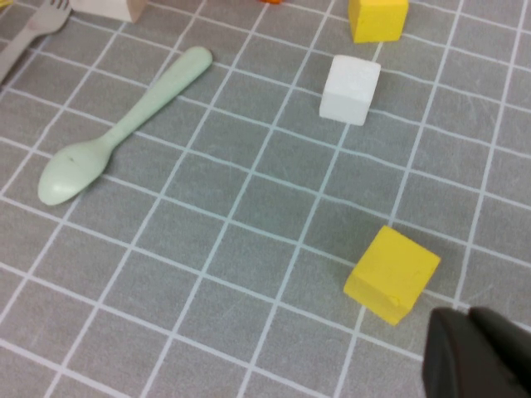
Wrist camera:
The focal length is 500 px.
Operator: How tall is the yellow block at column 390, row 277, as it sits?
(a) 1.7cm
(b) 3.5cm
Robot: b
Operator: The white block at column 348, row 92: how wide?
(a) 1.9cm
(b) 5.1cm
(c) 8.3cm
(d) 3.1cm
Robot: d
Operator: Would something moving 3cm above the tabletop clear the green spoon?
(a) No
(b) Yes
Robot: b
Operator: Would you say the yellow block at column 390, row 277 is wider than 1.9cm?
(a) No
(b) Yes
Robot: b
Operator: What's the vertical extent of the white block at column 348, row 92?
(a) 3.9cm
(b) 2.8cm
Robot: b
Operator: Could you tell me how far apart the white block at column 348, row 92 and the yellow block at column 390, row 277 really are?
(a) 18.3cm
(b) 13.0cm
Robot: b
